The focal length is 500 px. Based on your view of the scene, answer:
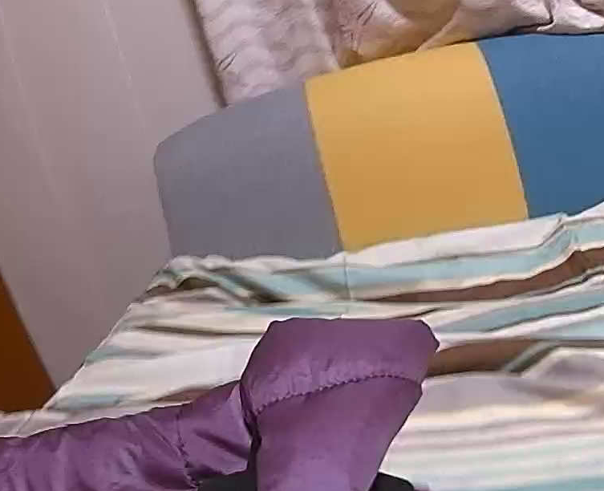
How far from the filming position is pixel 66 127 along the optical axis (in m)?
1.366

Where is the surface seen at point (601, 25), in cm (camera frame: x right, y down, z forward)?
(64.1, -50.5, 85.6)

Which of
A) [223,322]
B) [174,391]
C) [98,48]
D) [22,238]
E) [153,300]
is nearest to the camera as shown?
[174,391]

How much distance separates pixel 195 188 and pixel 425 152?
0.476 metres

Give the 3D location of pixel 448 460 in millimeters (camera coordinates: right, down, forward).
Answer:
(112, 159, 336)

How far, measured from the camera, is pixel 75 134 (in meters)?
1.366

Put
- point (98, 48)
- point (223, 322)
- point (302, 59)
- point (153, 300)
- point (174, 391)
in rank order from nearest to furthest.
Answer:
point (174, 391)
point (223, 322)
point (153, 300)
point (302, 59)
point (98, 48)

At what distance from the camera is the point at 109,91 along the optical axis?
4.281ft

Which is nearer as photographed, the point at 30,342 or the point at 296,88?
the point at 296,88

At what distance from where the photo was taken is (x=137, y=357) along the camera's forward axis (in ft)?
2.371

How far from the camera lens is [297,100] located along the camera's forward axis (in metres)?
0.991

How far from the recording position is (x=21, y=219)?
1.505 meters

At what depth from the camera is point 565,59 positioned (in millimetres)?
861

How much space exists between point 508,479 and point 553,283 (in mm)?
544

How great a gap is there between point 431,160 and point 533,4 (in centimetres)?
43.0

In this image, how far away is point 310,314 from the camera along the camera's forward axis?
2.624 feet

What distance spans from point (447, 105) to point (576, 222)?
327 mm

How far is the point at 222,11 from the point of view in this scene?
43.05 inches

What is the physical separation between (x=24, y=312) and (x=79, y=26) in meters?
1.039

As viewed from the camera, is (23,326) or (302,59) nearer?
(302,59)

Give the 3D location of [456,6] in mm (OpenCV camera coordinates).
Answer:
(315, -506, 908)

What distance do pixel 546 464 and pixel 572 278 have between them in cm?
53.8

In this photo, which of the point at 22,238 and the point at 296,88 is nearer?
the point at 296,88
